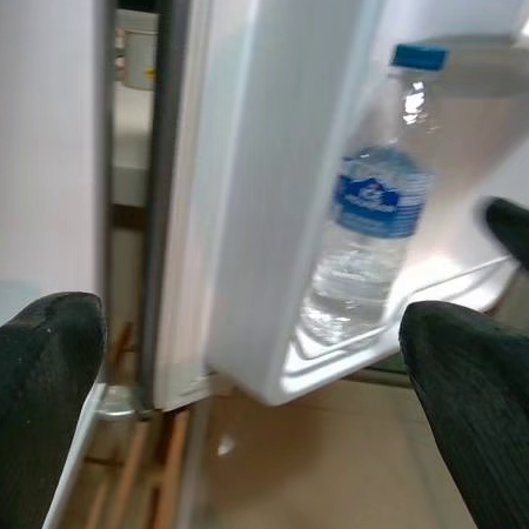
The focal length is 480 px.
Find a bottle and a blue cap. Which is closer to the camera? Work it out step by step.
Bottle: pixel (380, 193), depth ≈ 30.1 cm
Blue cap: pixel (414, 57), depth ≈ 27.3 cm
Depths: 27.3 < 30.1
Answer: blue cap
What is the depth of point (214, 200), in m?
0.28
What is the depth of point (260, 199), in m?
0.27
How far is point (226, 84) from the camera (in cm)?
24.9
